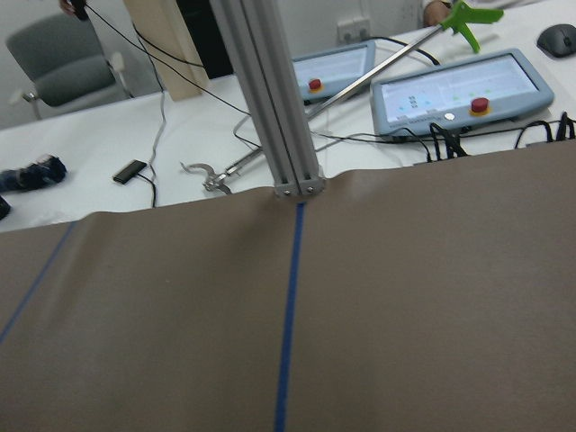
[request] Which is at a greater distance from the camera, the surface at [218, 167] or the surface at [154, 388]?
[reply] The surface at [218, 167]
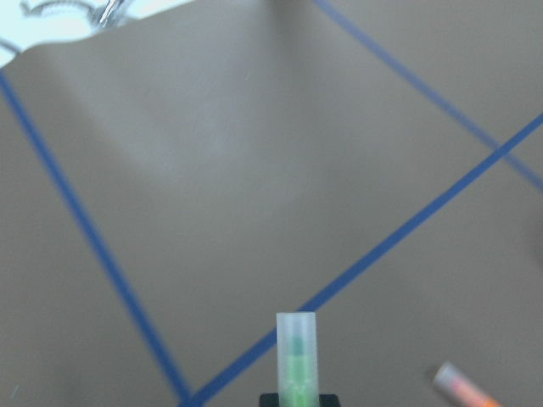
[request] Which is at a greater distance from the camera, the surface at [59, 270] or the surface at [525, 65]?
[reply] The surface at [525, 65]
